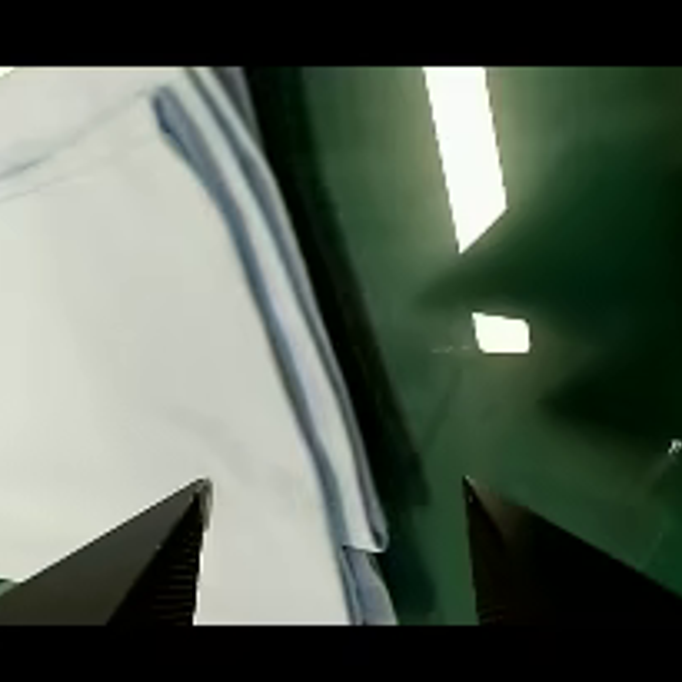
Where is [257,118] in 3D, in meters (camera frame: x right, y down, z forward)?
(-0.021, -0.056, 0.194)

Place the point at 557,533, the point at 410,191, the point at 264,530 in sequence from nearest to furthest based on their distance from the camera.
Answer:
the point at 557,533 → the point at 410,191 → the point at 264,530

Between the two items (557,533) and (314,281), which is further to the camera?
(314,281)

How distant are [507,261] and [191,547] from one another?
0.096m

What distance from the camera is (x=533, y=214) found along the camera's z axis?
0.566 ft

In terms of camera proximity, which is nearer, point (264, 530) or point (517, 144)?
point (517, 144)

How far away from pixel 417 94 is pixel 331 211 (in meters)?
0.037

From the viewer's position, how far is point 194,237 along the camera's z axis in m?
0.215

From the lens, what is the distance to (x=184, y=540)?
146mm

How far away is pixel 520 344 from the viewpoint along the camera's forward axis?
18.8 centimetres

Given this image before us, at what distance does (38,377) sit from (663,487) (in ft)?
0.712

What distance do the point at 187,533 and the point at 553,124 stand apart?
111 mm

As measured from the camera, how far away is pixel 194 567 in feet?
0.505

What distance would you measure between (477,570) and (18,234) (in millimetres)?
185

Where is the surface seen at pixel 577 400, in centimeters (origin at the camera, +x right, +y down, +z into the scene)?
(5.7, 1.5, 18.8)

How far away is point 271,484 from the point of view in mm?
248

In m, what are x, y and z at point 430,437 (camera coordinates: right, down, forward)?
(0.025, 0.027, 0.215)

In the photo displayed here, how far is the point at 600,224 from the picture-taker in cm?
16.7

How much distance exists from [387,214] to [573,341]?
0.053 m

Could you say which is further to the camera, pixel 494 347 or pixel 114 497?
pixel 114 497

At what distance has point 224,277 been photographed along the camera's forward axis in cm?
21.7

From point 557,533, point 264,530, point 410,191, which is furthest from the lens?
point 264,530

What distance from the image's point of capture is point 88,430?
11.21 inches
